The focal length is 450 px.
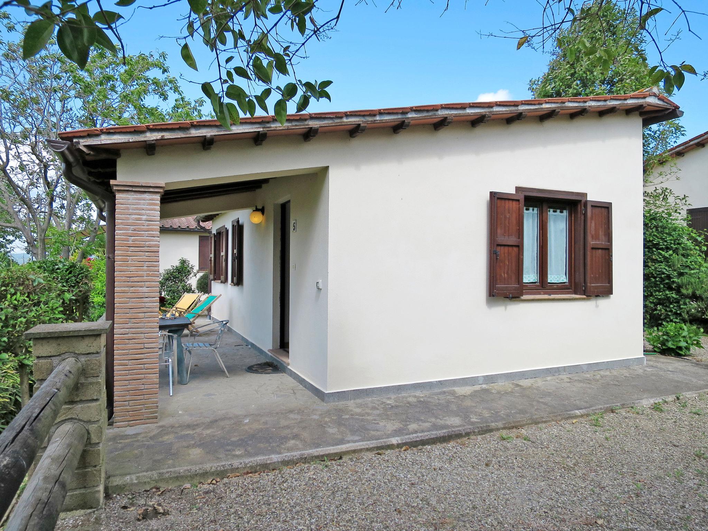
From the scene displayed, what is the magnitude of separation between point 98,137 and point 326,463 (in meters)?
3.50

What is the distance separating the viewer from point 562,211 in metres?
6.79

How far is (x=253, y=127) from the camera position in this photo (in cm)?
445

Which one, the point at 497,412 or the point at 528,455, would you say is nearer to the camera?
the point at 528,455

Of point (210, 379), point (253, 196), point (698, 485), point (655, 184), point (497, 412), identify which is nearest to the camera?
point (698, 485)

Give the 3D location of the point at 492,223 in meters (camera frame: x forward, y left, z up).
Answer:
(5.86, -1.82, 0.55)

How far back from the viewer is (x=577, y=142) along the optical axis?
6.61m

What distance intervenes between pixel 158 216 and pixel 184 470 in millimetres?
2390

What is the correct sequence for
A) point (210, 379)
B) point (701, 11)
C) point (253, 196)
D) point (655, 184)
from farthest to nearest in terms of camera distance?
point (655, 184) → point (253, 196) → point (210, 379) → point (701, 11)

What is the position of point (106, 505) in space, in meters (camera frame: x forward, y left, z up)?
(3.09, 1.71, -1.66)

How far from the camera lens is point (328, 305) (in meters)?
5.12

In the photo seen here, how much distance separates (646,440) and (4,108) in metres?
17.5

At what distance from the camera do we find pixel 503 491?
3316 mm

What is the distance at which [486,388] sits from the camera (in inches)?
225

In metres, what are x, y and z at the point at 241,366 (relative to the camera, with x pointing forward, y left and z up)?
(7.04, 1.76, -1.59)

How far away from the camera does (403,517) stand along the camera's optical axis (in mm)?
2969

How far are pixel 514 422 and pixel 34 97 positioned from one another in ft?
53.2

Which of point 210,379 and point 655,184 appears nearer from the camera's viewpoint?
point 210,379

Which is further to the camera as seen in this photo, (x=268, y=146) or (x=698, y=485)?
(x=268, y=146)

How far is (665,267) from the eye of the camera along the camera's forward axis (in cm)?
947

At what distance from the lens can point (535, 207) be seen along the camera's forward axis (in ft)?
21.5

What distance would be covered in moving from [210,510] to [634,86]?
1322cm

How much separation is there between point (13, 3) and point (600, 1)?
331cm
